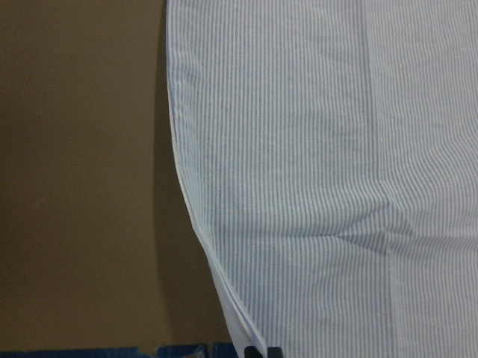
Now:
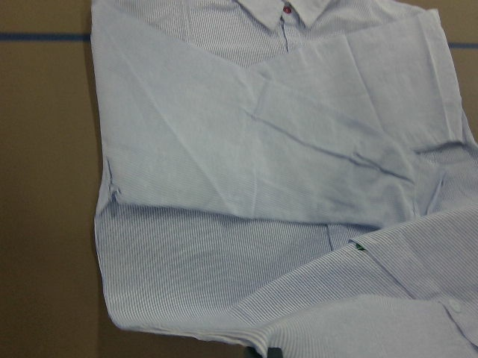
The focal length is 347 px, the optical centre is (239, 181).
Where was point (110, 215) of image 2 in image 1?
out of view
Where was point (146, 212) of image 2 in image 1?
out of view
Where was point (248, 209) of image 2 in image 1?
out of view
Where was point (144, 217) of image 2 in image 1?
out of view
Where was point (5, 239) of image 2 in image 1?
out of view
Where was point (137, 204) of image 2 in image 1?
out of view
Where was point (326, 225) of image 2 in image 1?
out of view
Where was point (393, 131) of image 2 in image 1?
out of view
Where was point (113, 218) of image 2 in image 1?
out of view
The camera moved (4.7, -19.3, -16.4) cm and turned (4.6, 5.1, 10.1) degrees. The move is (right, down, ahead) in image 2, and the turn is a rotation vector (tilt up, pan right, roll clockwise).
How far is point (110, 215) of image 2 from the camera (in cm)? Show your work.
In image 1: out of view, so can't triangulate
Depth by eye ≈ 33.5 cm
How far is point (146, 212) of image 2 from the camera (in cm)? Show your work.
In image 1: out of view, so can't triangulate
Depth by eye ≈ 34.2 cm
